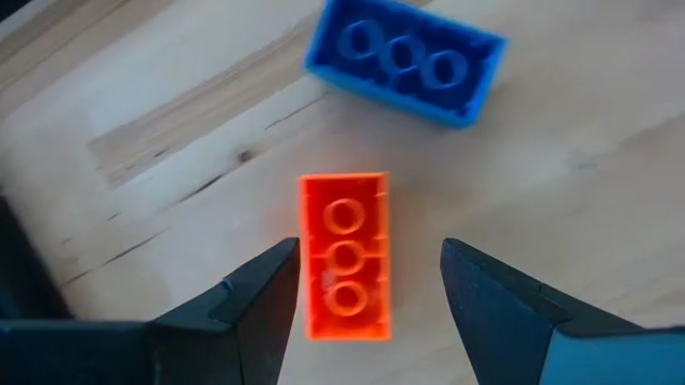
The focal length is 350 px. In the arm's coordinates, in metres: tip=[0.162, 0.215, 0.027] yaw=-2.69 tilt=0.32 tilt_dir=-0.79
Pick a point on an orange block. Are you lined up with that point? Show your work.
Orange block: at (346, 249)
Where the gripper would land: (378, 244)
Gap right in the picture ≈ -0.012 m
Gap up in the picture ≈ -0.002 m
Picture right, in the arm's axes = (cos(yaw), sin(yaw)) = (cos(-2.69), sin(-2.69)) = (-0.900, -0.436)
Picture up, in the arm's axes = (-sin(yaw), cos(yaw)) = (0.436, -0.900)
Move = gap right × picture right + gap up × picture up = -0.012 × (-0.900, -0.436) + (-0.002) × (0.436, -0.900) = (0.010, 0.007) m
Target = tip + move = (0.162, 0.215) + (0.010, 0.007) = (0.172, 0.222) m
Length of the move = √(0.010² + 0.007²) = 0.012 m
Lined up (within 0.02 m)? 0.012 < 0.02, so yes
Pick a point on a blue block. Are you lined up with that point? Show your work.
Blue block: at (408, 58)
Where the gripper would land: (378, 244)
Gap right in the picture ≈ 0.011 m
Gap up in the picture ≈ 0.068 m
Picture right, in the arm's axes = (cos(yaw), sin(yaw)) = (cos(-2.69), sin(-2.69)) = (-0.900, -0.436)
Picture up, in the arm's axes = (-sin(yaw), cos(yaw)) = (0.436, -0.900)
Move = gap right × picture right + gap up × picture up = 0.011 × (-0.900, -0.436) + 0.068 × (0.436, -0.900) = (0.020, -0.066) m
Target = tip + move = (0.162, 0.215) + (0.020, -0.066) = (0.182, 0.149) m
Length of the move = √(0.020² + (-0.066)²) = 0.069 m
Lined up (within 0.02 m)? 0.069 ≥ 0.02, so no
